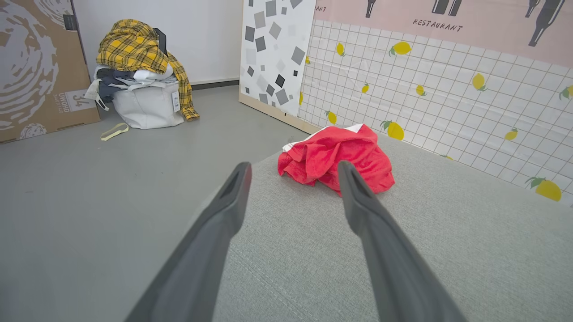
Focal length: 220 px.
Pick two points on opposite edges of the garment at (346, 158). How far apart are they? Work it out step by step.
True size ≈ 17.9 cm
Endpoints: (278, 162), (387, 157)
Apparent size = √((387 − 278)² + (162 − 157)²) = 109 px
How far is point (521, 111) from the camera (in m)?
0.723
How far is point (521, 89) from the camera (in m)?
0.709
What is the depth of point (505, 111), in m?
0.752
